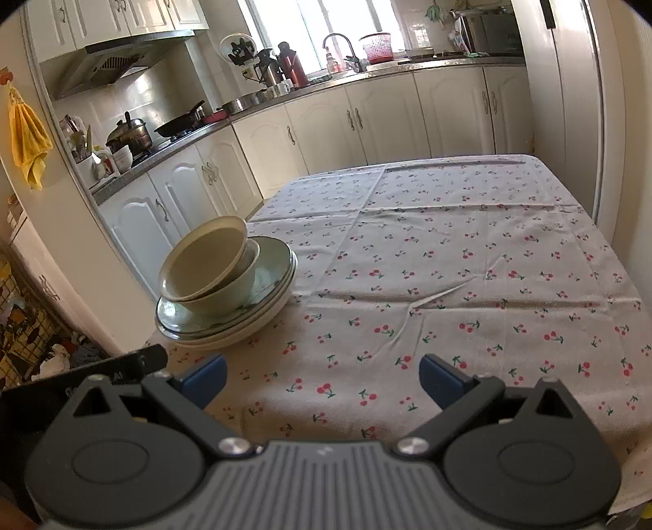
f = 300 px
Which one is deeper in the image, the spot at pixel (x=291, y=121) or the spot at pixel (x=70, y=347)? The spot at pixel (x=291, y=121).
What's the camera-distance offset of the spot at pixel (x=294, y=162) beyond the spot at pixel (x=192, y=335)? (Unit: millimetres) 1408 millimetres.
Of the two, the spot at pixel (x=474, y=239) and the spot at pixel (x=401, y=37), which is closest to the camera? The spot at pixel (x=474, y=239).
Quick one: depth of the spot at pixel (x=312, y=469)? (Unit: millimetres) 50 millimetres.
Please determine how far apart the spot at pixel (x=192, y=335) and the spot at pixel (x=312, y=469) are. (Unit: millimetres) 229 millimetres.
